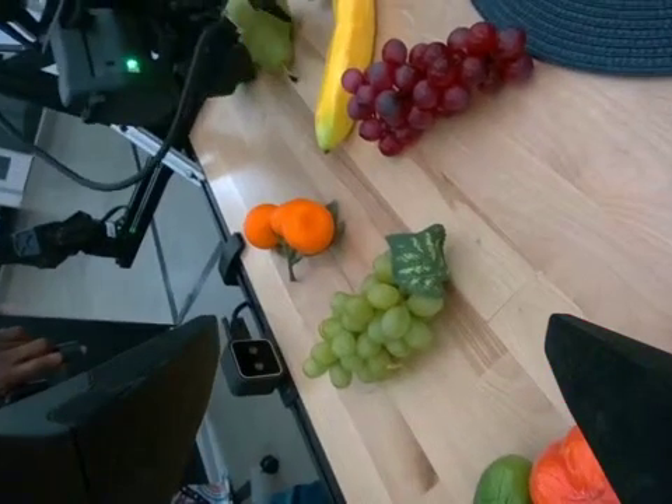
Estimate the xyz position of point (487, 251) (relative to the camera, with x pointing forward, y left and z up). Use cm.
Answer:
(28.9, -9.7, 0.0)

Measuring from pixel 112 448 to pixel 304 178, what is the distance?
0.40m

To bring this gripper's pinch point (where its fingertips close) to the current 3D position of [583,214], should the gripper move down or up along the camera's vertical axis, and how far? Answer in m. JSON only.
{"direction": "up", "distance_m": 0.040}

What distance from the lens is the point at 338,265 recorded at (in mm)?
395

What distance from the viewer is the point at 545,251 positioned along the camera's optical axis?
261mm

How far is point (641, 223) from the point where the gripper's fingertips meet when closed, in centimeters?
18.8

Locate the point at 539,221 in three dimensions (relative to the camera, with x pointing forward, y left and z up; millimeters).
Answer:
(266, -120, 18)

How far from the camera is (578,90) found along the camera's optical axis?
10.23 inches

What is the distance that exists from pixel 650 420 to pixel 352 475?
0.31 meters

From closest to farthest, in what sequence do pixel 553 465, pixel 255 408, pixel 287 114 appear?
pixel 553 465 → pixel 287 114 → pixel 255 408

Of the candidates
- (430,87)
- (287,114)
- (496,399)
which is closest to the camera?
(496,399)

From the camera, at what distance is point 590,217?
24.5cm

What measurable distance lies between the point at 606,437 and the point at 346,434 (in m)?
0.30

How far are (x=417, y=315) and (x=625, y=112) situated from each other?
16.1 centimetres

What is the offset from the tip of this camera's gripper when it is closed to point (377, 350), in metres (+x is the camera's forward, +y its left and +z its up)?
(0.195, -0.017, -0.047)

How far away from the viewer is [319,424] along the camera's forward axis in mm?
386

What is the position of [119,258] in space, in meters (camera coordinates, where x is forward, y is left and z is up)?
(0.798, 0.382, -0.011)

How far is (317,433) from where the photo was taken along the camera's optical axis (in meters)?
0.39

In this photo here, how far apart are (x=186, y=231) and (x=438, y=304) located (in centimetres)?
261.6

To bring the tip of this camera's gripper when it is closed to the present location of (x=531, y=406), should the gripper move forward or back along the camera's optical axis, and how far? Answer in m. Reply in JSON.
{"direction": "forward", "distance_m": 0.145}

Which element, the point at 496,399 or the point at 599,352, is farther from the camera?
the point at 496,399

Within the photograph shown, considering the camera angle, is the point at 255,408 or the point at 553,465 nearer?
the point at 553,465

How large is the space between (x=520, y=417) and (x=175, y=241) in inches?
110.07

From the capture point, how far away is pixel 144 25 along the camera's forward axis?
0.36 meters

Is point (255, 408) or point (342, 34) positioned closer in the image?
point (342, 34)

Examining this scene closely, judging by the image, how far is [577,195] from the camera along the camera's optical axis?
0.25 m

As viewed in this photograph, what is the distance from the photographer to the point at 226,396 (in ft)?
6.91
